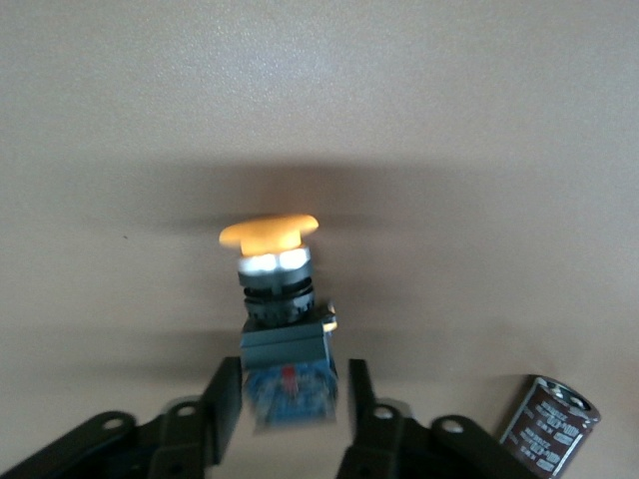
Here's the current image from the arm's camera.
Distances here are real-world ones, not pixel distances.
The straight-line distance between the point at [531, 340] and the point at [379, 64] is 15.3 cm.
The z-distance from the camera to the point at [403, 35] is 15.1 cm.
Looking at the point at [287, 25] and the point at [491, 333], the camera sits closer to the point at [287, 25].
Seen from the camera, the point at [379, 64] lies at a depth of 15.4 cm.
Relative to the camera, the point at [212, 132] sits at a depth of 15.8 cm.
